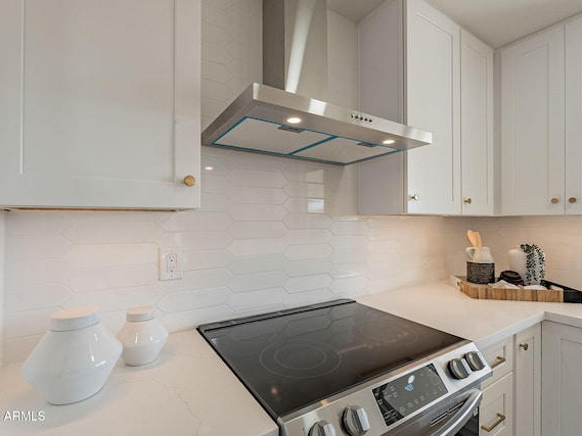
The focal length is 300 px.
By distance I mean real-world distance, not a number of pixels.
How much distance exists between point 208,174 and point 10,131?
62 centimetres

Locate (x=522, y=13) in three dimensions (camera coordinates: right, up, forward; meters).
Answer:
(1.18, 1.04, 1.52)

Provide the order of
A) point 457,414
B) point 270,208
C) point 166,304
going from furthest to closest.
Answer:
point 270,208
point 166,304
point 457,414

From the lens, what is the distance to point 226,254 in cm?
127

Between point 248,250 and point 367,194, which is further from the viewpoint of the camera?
point 367,194

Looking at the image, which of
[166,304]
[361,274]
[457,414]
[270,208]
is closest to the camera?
[457,414]

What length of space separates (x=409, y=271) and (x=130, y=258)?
5.00ft

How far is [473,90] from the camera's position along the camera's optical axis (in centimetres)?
169

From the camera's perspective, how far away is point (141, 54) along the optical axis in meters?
0.81

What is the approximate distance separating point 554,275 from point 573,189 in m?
0.64

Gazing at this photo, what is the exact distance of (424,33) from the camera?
1439 mm

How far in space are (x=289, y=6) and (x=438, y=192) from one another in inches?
41.8

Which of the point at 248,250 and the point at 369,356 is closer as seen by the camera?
the point at 369,356

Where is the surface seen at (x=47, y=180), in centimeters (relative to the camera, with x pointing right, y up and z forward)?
(-55, 9, 70)

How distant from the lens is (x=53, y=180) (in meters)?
0.71

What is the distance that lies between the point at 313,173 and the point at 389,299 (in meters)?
0.78

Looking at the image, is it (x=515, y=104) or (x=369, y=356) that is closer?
(x=369, y=356)

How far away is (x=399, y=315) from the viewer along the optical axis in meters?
1.35

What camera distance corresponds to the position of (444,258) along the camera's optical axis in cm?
205

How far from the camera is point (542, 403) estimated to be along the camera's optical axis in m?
1.34

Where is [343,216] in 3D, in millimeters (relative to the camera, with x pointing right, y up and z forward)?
(276, 5, 1590)

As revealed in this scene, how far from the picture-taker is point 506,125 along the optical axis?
181 cm

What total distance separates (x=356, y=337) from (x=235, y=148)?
871 mm
